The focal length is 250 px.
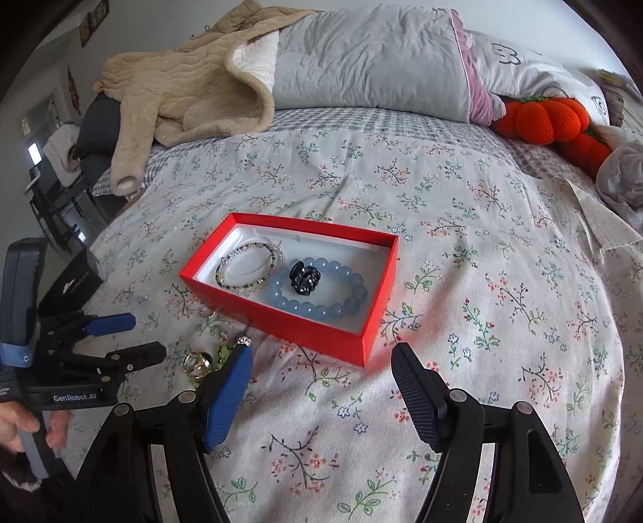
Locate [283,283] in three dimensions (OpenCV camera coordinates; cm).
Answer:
(-3.2, 0.0, 20.0)

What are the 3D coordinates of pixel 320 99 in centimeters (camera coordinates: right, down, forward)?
(-0.5, -52.6, 56.8)

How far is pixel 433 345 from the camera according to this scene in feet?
0.599

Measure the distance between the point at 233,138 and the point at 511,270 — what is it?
54.9cm

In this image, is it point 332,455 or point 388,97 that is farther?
point 388,97

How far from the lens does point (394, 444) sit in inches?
5.67

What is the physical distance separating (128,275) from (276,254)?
0.262m

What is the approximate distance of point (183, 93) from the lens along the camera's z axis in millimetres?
623

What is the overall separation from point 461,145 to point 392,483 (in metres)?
0.509

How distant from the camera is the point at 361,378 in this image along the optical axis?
176 mm

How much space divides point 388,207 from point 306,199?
11.9 cm

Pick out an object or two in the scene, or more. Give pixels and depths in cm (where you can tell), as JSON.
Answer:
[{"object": "red box", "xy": [277, 322], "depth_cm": 17.8}, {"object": "orange pumpkin plush", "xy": [547, 119]}, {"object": "beige fleece blanket", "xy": [181, 101], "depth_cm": 63.6}, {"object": "blue bead bracelet", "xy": [318, 292]}, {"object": "grey pillow", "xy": [370, 64]}]

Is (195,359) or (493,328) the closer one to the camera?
(493,328)

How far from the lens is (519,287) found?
0.203 meters

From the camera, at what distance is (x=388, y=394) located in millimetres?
169

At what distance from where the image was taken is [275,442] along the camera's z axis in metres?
0.154

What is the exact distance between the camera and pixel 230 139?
447 millimetres

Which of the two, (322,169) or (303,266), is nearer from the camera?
(303,266)
